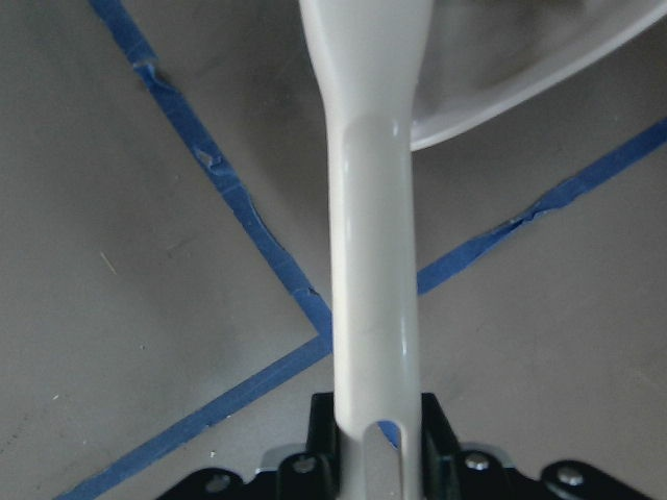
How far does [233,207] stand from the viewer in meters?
0.197

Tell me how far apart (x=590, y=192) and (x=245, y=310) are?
155 mm

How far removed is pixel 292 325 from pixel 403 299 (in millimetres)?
83

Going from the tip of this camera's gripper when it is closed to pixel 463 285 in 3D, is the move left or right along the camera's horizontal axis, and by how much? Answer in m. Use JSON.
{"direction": "right", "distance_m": 0.043}

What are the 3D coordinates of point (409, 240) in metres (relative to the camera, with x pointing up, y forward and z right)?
(0.003, 0.139, 0.021)

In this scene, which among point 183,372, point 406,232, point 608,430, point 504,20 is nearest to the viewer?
point 406,232

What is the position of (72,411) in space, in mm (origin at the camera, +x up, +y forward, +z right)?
(-69, 208, -114)

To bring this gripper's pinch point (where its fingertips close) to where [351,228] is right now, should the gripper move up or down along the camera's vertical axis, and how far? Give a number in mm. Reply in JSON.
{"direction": "up", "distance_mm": 64}

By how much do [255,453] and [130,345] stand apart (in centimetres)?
7.3

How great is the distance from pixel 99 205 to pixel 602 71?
0.693 feet

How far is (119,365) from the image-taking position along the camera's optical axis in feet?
0.674

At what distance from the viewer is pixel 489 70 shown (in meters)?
0.188

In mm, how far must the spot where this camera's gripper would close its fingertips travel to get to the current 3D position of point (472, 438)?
86

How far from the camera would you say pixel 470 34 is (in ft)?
0.601

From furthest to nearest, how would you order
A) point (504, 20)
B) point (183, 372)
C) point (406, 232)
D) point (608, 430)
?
point (608, 430) → point (183, 372) → point (504, 20) → point (406, 232)

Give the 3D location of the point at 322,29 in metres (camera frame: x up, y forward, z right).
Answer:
(0.062, 0.135, -0.004)

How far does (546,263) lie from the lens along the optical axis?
0.691ft

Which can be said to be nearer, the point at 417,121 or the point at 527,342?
the point at 417,121

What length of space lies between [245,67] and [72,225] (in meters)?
0.093

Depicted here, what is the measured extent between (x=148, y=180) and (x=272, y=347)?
0.086 meters

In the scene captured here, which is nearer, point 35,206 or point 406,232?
point 406,232

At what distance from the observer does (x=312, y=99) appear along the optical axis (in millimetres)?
190

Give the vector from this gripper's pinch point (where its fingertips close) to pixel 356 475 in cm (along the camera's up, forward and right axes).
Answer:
(-0.3, -3.0, -0.7)

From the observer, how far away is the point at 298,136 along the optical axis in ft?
0.633

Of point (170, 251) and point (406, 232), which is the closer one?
point (406, 232)

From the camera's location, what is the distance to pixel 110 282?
0.199 m

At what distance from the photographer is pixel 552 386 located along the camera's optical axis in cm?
22.2
